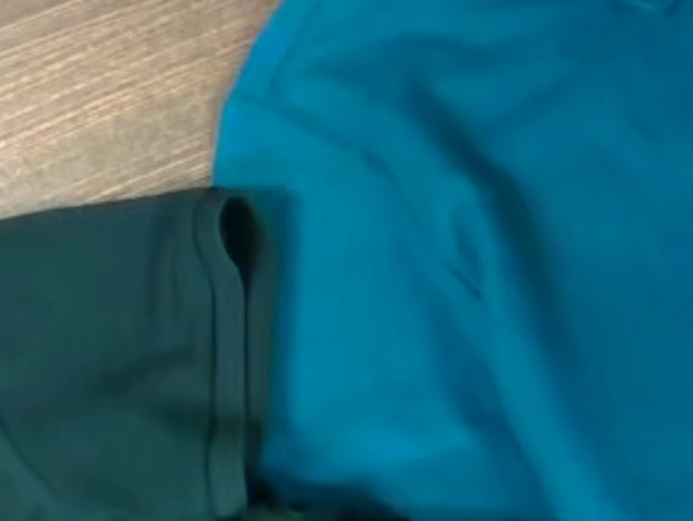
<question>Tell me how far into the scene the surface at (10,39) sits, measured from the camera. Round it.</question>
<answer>36 cm or so.</answer>
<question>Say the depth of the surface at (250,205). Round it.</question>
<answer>Roughly 34 cm from the viewpoint.</answer>
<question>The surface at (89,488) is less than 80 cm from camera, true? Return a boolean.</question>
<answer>True</answer>
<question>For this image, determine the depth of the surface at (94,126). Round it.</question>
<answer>About 35 cm from the camera.</answer>
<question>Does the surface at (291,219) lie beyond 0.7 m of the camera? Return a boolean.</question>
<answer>False</answer>
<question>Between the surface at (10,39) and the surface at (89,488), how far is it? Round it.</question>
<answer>Straight line: 22 cm.</answer>
